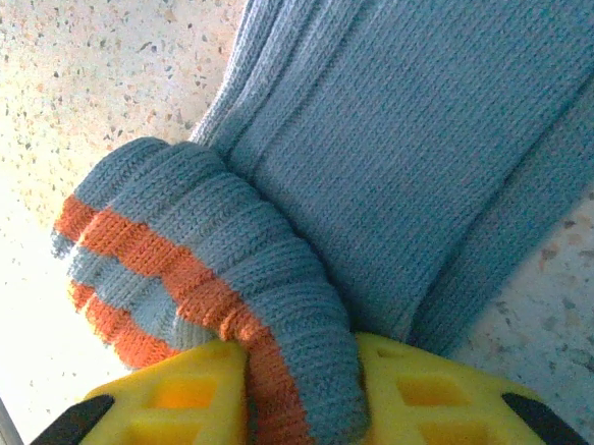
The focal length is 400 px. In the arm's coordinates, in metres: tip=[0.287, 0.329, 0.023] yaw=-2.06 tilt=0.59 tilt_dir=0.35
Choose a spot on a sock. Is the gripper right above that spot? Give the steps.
Sock: at (396, 99)
Spot straight below the gripper: (331, 329)
Offset right in the image: about 0.019 m
Offset up in the image: about 0.058 m
Image right, in the arm's axes = (cos(yaw), sin(yaw)) = (cos(-2.06), sin(-2.06)) = (-0.470, -0.883)
Image up, in the arm's axes = (-sin(yaw), cos(yaw)) = (0.883, -0.470)
Move = offset right * image right + offset up * image up = 0.019 * (-0.470, -0.883) + 0.058 * (0.883, -0.470) = (0.042, -0.044) m
Target = tip + move = (0.287, 0.329) + (0.042, -0.044) = (0.329, 0.285) m
Length of the move = sqrt(0.042^2 + (-0.044)^2) = 0.061 m
Lined up (within 0.02 m)? 0.061 >= 0.02, so no
